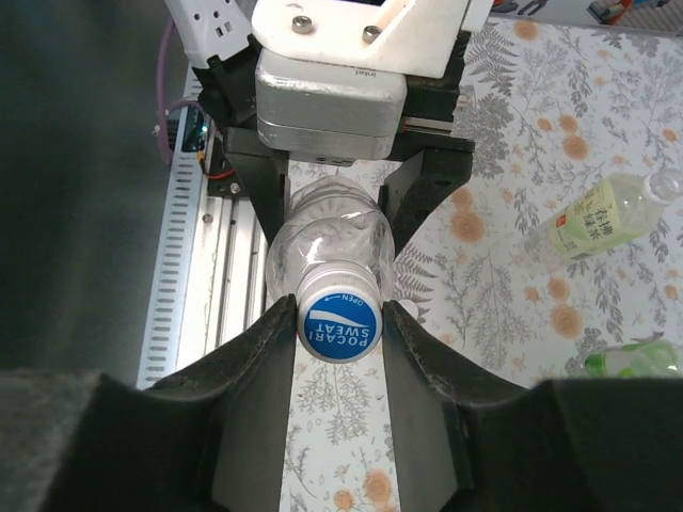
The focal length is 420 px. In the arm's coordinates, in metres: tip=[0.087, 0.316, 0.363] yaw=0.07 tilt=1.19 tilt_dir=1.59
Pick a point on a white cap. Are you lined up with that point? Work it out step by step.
White cap: pixel (337, 293)
Spot straight below the gripper: (338, 308)
Error right in the picture ~ -0.002 m
Error up in the picture ~ 0.003 m
Picture right, in the arm's axes = (cos(yaw), sin(yaw)) = (cos(0.07), sin(0.07)) = (0.998, 0.070)
Picture up, in the arm's axes = (-sin(yaw), cos(yaw)) = (-0.070, 0.998)
Move = error right * picture right + error up * picture up = -0.002 * (0.998, 0.070) + 0.003 * (-0.070, 0.998) = (-0.002, 0.003) m
Goal = tip + move = (0.087, 0.316) + (-0.002, 0.003) = (0.085, 0.319) m
Length of the move = sqrt((-0.002)**2 + 0.003**2) = 0.004 m
Lined up (within 0.02 m)? 0.004 < 0.02, so yes
